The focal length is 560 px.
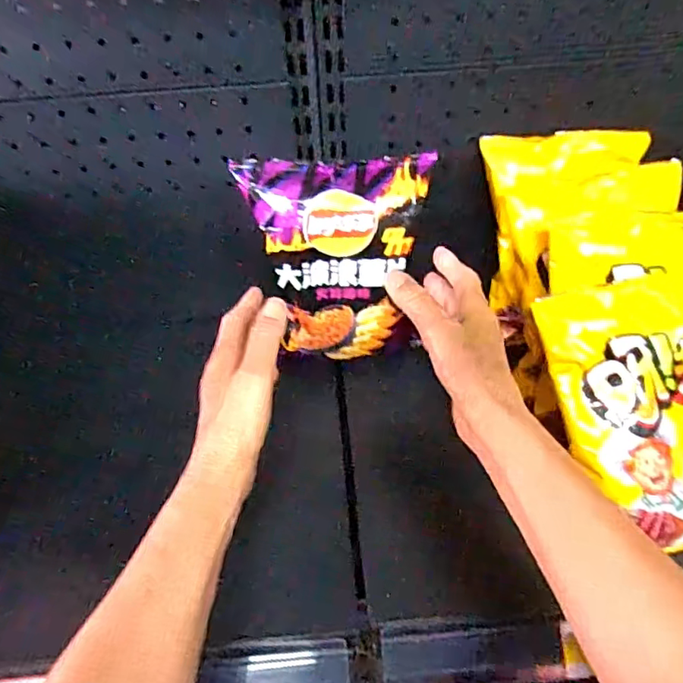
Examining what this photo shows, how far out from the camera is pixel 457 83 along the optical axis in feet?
1.549

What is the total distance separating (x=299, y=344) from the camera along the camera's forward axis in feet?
1.765

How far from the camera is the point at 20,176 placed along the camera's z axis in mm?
510

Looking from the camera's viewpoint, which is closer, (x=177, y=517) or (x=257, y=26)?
(x=177, y=517)

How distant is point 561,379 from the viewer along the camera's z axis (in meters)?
0.395

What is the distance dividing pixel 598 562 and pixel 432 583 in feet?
0.774

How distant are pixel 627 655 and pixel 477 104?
1.366ft

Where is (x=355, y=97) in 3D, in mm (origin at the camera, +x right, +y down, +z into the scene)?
(12, -209, 476)

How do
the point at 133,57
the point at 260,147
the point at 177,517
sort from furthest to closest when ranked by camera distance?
the point at 260,147
the point at 133,57
the point at 177,517

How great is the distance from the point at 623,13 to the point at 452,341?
0.321 m

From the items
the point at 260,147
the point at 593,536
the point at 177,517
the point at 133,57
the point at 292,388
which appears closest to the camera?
the point at 593,536

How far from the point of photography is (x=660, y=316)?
0.405 meters

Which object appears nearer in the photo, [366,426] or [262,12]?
[262,12]

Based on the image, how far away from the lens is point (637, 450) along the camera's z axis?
1.268 feet

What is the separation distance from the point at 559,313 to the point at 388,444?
21.3 cm

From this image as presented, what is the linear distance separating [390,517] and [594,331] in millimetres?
248

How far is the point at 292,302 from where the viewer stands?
1.665ft

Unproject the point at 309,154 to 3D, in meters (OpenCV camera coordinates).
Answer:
(-0.029, -0.170, 0.506)

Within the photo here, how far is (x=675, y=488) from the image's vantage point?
38.9 cm

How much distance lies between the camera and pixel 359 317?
521 mm

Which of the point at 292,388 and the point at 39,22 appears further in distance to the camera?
the point at 292,388

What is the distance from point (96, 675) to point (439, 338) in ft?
0.861

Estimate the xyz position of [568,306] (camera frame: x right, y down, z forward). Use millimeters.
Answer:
(160, -24, 393)
